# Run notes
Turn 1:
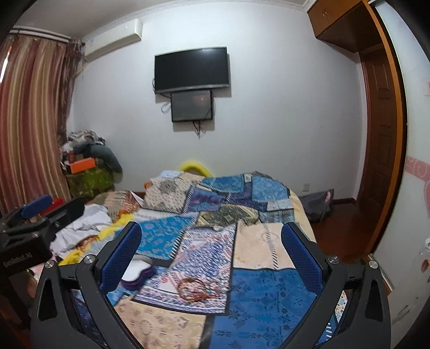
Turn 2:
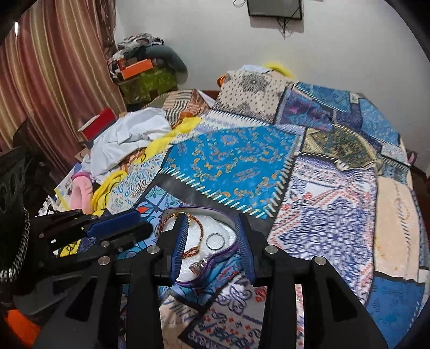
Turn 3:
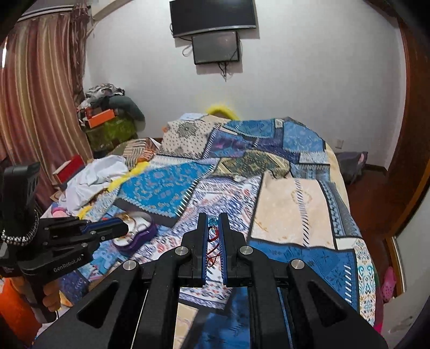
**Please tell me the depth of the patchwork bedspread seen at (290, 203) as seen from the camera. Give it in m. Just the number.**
0.328

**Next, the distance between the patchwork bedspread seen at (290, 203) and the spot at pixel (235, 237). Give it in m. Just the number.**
0.288

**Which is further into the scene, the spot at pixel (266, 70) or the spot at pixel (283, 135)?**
spot at pixel (266, 70)

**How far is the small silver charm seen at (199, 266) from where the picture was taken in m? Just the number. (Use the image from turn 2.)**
0.159

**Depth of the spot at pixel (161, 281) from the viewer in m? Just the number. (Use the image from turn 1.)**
0.284

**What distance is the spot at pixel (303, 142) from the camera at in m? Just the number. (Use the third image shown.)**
0.640

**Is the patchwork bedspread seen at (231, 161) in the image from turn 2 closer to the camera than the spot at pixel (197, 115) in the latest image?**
Yes.

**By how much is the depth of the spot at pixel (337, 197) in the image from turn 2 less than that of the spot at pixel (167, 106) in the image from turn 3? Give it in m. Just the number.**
1.400

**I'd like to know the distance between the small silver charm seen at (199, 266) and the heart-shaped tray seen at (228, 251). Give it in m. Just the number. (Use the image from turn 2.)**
0.037

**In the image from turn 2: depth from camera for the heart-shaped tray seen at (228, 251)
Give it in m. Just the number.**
0.172

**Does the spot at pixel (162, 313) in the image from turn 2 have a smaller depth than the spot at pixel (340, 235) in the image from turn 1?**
Yes.

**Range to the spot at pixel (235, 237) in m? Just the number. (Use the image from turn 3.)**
0.091

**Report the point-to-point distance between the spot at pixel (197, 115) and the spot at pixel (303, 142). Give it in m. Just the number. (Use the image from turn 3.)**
0.563

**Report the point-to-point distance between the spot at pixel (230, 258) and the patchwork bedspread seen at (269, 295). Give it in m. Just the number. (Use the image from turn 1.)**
0.142

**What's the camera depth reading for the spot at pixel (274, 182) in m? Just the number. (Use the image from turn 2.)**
0.245

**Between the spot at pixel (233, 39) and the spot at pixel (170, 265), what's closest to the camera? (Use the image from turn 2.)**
spot at pixel (170, 265)

